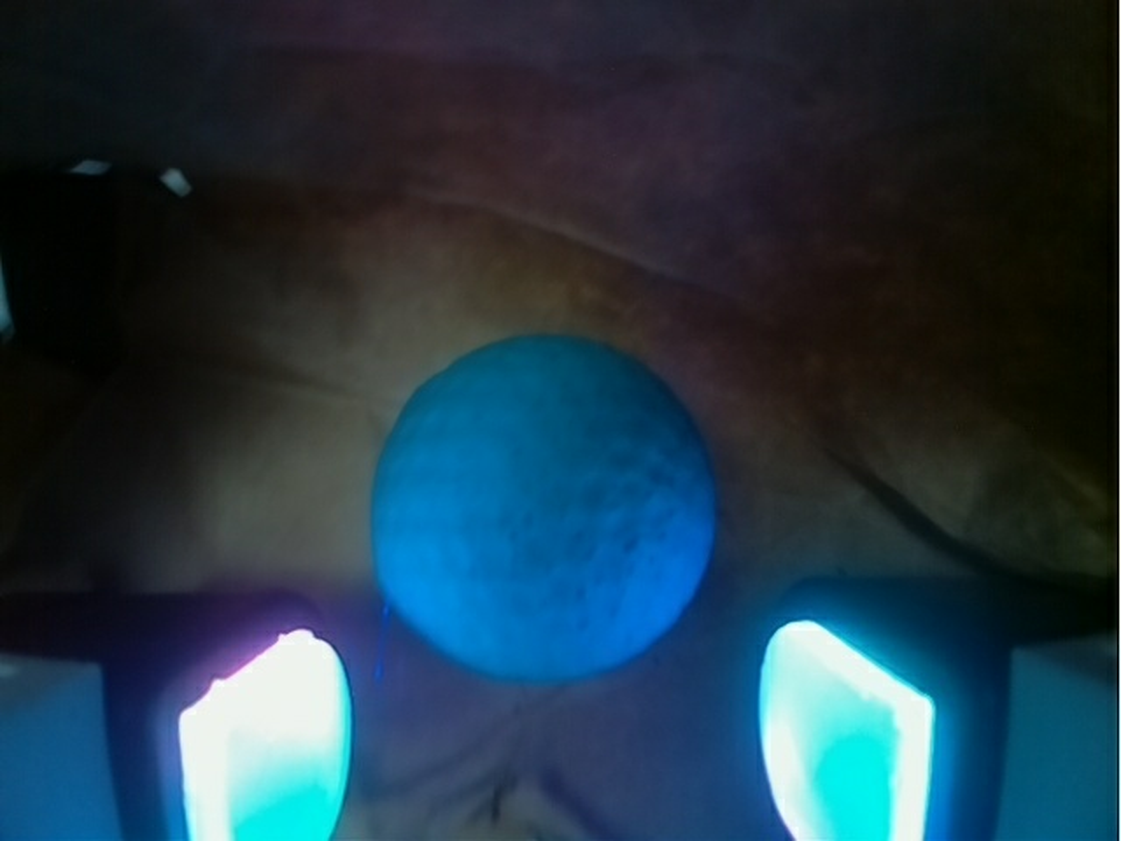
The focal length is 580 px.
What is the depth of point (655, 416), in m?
0.06
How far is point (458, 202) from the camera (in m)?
0.07
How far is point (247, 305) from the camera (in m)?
0.08
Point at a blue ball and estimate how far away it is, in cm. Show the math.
Position in the image: (547, 491)
Endpoints: (544, 337), (544, 680)
Apparent size = 680 - 337 = 343 px
Actual size: about 3.7 cm
Distance = focal length * actual size / apparent size = 580 * 3.7 / 343 = 6.3 cm
